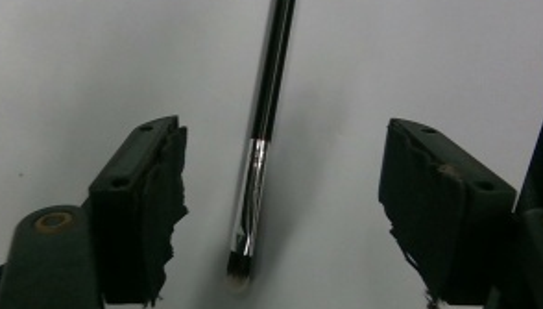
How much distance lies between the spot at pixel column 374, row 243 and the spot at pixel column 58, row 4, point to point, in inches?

About 5.6 inches.

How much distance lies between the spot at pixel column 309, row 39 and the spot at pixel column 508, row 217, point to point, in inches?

About 3.7 inches.

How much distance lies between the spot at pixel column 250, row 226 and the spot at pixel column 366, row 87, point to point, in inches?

About 2.6 inches.

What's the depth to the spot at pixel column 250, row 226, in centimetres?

About 14.4 centimetres.

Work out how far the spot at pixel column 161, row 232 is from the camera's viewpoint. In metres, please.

About 0.082 metres.

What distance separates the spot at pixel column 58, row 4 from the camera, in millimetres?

About 136 millimetres.

